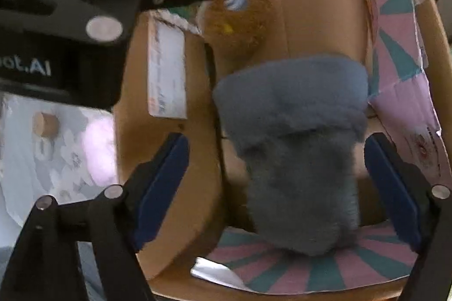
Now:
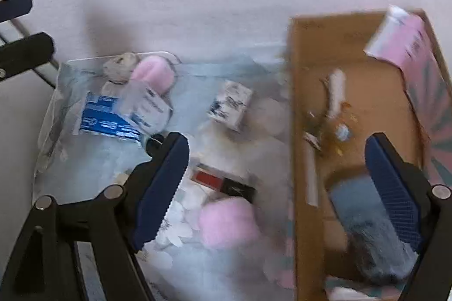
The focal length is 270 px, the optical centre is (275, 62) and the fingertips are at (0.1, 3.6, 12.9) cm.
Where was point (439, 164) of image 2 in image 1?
[389, 39]
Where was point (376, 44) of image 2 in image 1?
out of view
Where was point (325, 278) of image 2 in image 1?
[222, 230]
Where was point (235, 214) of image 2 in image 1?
[106, 137]
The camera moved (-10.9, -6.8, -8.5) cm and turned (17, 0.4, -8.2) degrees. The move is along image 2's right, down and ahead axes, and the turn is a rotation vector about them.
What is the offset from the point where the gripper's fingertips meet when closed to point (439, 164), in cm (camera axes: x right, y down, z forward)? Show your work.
In image 1: (389, 39)
Lens distortion: too large to triangulate
Depth by eye ≈ 23.5 cm
Right of the camera ≈ 17.6 cm
Down from the camera ≈ 11.0 cm
From the fingertips = (right, down, depth) − fingertips = (17.6, 11.0, 23.5) − (0.1, 3.6, 12.9) = (17.5, 7.4, 10.6) cm
Would closing now pinch that exact spot? no
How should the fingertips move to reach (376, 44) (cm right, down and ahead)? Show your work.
In image 1: out of view, so can't triangulate
Depth by eye ≈ 33.9 cm
Right of the camera ≈ 13.5 cm
Down from the camera ≈ -2.3 cm
From the fingertips = (right, down, depth) − fingertips = (13.5, -2.3, 33.9) − (0.1, 3.6, 12.9) = (13.4, -5.9, 21.0) cm
Would closing now pinch that exact spot? no
